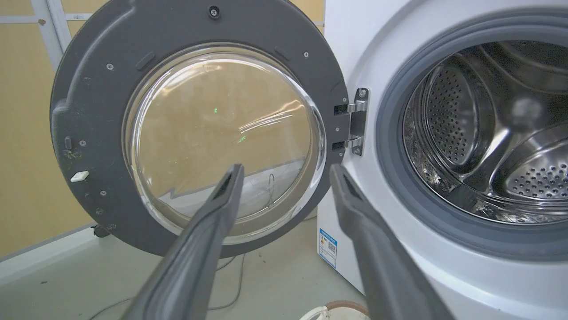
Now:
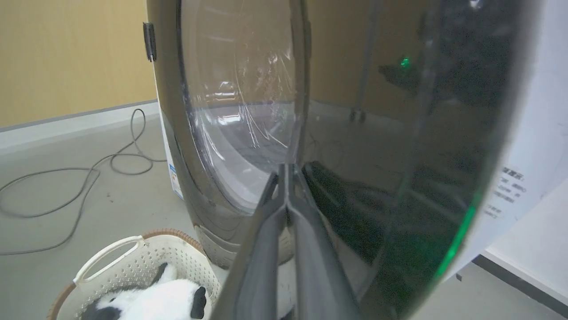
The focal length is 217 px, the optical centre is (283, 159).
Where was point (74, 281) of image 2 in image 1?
out of view
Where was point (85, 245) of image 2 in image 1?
[252, 304]
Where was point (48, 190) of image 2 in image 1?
hidden
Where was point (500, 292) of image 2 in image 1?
out of view
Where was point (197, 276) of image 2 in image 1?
out of view
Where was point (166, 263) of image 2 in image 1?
out of view
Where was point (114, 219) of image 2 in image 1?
[270, 280]
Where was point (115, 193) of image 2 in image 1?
[265, 253]
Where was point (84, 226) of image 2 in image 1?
[247, 285]
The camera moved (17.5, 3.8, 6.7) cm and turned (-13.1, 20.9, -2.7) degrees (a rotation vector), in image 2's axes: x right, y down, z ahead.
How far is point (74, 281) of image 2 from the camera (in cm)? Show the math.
In image 1: out of view, so can't triangulate
Depth by eye: about 32.4 cm
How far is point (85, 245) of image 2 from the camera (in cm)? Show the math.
In image 1: (252, 304)
Lens distortion: too large to triangulate
Depth by eye: about 51.5 cm
